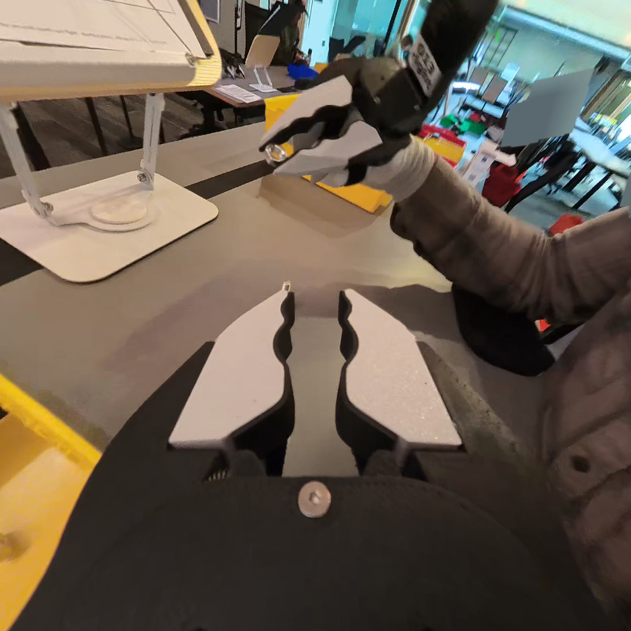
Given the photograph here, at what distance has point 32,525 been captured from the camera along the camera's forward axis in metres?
0.170

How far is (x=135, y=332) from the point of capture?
269 mm

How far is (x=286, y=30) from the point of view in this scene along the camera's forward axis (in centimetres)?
257.1

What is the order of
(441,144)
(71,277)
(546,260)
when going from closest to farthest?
1. (71,277)
2. (546,260)
3. (441,144)

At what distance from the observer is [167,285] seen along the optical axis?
31.3cm

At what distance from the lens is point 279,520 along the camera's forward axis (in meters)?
0.046

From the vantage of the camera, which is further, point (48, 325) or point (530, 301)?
point (530, 301)

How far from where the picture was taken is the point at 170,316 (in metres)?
0.289

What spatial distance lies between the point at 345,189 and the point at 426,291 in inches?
10.40

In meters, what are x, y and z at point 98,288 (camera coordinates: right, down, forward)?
(-0.237, -0.030, 0.290)

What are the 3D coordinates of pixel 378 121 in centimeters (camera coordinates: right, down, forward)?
(5.6, -17.5, 23.9)

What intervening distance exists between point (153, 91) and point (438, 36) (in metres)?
0.278

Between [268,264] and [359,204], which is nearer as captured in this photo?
[268,264]

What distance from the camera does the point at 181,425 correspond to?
6.6 centimetres

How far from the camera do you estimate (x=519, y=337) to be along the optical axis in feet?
1.253

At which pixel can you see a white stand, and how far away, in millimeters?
(102, 222), 338 millimeters

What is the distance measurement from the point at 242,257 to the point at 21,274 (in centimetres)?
23.0

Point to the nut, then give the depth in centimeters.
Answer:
(277, 151), 21.5 centimeters

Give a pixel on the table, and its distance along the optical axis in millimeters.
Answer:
[171,307], 297 millimeters

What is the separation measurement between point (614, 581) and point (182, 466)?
30.9cm
